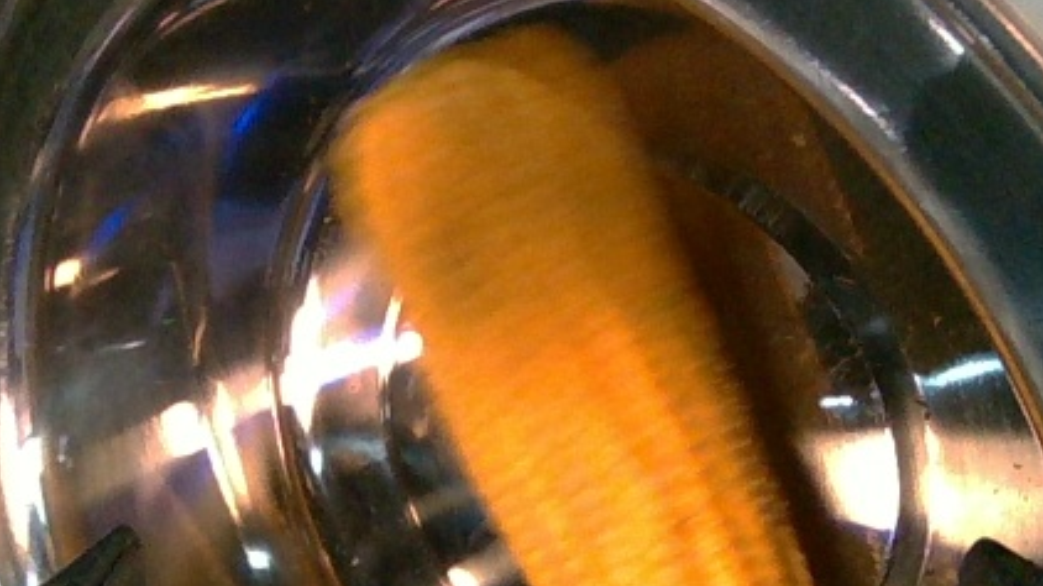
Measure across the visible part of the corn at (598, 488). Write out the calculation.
Physical size ≈ 4.5 cm
Edges: (502, 535), (752, 415)
Apparent size = √((752 − 502)² + (535 − 415)²) = 277 px
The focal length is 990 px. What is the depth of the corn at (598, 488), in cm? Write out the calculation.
Depth = focal length × physical size ÷ apparent size = 990 × 4.5 ÷ 277 = 16.1 cm
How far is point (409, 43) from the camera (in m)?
0.18
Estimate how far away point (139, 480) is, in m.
0.23
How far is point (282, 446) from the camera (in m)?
0.25
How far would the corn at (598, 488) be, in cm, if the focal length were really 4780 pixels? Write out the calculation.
Depth = focal length × physical size ÷ apparent size = 4780 × 4.5 ÷ 277 = 77.7 cm
